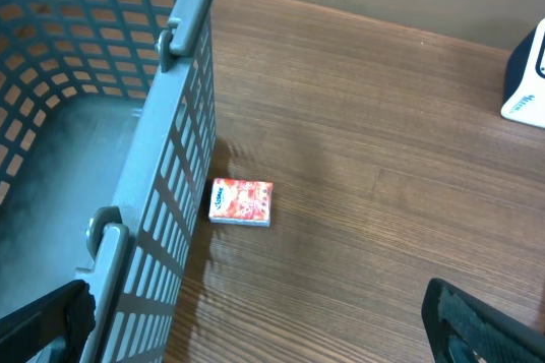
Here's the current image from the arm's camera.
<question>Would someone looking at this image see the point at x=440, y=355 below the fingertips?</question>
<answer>yes</answer>
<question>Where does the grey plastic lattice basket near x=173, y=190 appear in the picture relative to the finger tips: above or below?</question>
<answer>above</answer>
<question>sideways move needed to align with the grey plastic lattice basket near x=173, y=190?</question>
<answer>left by 0.063 m</answer>
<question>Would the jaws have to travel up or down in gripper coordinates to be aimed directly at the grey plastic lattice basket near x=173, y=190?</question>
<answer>down</answer>
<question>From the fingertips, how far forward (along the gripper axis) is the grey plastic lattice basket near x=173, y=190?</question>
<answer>0.145 m</answer>
